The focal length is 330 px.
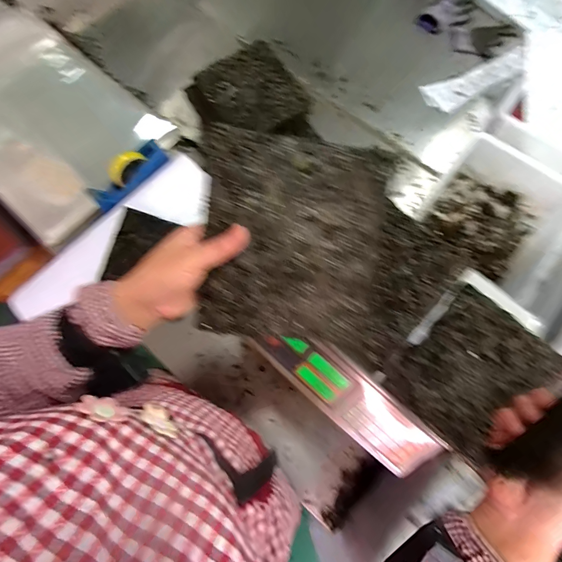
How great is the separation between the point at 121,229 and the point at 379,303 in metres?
0.56

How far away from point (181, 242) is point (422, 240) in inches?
13.20

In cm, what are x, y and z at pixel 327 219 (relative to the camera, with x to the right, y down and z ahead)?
(4.7, -6.1, 33.2)

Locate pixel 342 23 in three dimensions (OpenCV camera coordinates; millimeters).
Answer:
(280, -1162, 1494)

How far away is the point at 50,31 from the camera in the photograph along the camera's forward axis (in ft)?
3.44

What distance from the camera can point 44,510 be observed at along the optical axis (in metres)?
0.21

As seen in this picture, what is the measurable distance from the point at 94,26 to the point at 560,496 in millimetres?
1664

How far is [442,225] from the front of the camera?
79.2 cm

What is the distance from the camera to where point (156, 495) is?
247mm

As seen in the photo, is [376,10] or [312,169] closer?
[312,169]

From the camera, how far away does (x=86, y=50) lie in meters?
1.02

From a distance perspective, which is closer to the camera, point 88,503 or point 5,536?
point 5,536

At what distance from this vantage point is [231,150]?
30.6 centimetres

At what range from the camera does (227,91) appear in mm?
698

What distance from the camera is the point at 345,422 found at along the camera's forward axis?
521mm

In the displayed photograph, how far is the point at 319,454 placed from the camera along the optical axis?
2.202 ft

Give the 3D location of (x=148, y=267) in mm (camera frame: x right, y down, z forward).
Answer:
(-127, -13, 319)

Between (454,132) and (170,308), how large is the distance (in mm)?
900

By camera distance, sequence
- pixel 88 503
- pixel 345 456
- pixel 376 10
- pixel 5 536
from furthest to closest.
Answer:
pixel 376 10 → pixel 345 456 → pixel 88 503 → pixel 5 536

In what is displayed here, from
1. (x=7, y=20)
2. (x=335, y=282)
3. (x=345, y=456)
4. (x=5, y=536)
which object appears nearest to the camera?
(x=5, y=536)

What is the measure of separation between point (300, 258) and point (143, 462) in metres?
0.22

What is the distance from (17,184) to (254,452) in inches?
51.89

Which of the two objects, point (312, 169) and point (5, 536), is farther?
point (312, 169)
